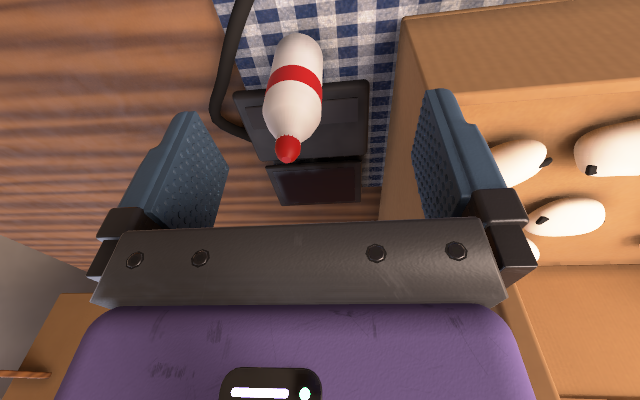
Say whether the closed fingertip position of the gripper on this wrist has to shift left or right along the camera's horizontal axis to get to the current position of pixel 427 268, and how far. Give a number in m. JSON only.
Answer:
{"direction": "right", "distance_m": 0.027}

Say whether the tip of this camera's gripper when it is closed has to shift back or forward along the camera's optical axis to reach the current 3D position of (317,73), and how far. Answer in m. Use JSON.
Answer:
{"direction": "forward", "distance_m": 0.146}

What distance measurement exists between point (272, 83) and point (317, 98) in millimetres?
44

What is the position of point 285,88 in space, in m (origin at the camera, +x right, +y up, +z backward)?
(-0.030, 0.098, -0.239)

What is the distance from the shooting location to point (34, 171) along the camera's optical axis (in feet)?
1.691

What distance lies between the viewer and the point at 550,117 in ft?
1.219

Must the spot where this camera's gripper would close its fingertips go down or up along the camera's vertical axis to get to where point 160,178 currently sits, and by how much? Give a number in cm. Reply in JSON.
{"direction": "down", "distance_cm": 2.3}

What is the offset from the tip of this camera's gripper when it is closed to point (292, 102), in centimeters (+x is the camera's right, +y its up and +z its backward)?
(-2.0, 5.4, -10.8)

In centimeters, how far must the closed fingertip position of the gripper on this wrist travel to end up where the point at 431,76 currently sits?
14.6

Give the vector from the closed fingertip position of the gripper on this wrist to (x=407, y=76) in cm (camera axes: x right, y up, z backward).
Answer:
(8.9, 9.0, -13.9)

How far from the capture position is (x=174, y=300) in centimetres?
6.3

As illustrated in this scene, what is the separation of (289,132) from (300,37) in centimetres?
13.1

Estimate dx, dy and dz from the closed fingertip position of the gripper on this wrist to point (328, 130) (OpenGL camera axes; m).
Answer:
(0.016, 0.070, -0.266)

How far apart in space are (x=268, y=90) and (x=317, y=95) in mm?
46

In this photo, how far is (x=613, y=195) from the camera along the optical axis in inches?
20.20

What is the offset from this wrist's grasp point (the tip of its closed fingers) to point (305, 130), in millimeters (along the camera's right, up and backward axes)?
(-9, 31, -116)

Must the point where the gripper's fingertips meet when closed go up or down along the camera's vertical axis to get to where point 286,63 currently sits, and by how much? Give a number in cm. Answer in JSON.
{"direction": "up", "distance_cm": 10.1}

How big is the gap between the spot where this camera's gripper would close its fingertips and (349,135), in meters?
0.285

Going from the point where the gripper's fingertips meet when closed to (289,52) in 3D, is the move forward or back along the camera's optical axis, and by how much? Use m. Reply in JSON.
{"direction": "forward", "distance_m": 0.146}

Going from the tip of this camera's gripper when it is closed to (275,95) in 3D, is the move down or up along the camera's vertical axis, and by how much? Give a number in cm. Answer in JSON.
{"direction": "up", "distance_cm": 6.1}
